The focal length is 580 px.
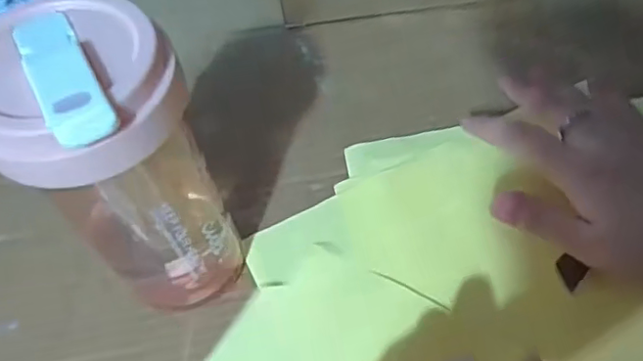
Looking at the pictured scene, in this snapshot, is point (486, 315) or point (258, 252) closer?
point (486, 315)

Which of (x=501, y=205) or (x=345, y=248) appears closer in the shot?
(x=501, y=205)

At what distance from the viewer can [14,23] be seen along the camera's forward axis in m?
0.257

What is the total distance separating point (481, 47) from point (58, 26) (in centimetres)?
30.2

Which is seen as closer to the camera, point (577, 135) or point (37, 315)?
point (577, 135)

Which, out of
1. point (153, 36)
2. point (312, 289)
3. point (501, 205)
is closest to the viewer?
point (153, 36)

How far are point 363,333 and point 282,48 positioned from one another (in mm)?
249

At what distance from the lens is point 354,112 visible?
43.4 centimetres

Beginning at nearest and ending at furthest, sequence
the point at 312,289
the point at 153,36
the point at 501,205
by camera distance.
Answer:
1. the point at 153,36
2. the point at 501,205
3. the point at 312,289

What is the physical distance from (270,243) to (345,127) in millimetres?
106

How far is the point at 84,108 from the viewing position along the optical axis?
218mm

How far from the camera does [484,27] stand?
0.460 meters

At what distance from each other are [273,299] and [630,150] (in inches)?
8.82

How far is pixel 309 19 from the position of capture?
1.588 feet

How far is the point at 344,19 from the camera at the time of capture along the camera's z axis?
48.8 centimetres

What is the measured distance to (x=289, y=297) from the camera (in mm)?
347

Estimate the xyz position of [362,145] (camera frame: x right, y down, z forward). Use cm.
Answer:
(3.1, -2.5, 41.5)

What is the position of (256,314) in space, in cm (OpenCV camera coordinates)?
(-3.6, 7.8, 34.0)

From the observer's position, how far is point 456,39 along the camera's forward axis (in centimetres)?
45.6

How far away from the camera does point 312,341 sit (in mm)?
330

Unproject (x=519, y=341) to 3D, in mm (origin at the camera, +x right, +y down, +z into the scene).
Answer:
(113, 92, 315)

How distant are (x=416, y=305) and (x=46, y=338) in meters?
0.220
